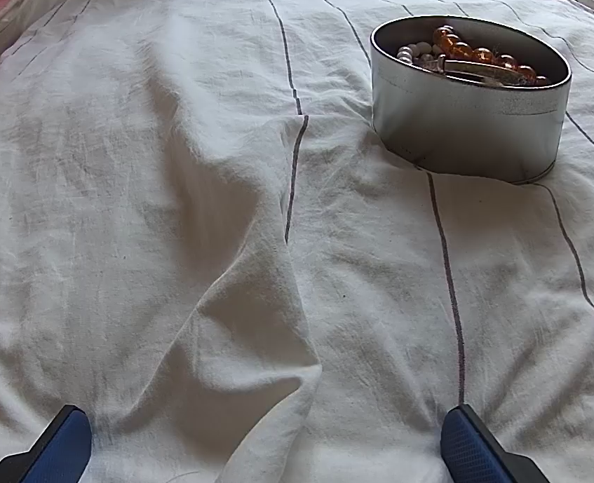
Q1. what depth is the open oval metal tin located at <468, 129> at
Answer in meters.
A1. 0.161 m

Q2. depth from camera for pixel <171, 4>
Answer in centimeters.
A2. 40.7 cm

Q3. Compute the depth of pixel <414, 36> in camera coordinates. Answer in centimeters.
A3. 20.9 cm

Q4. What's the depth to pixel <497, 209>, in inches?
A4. 6.0 in

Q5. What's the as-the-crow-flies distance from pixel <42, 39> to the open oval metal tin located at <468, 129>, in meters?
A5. 0.483 m

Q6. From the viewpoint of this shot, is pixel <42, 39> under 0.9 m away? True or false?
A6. True

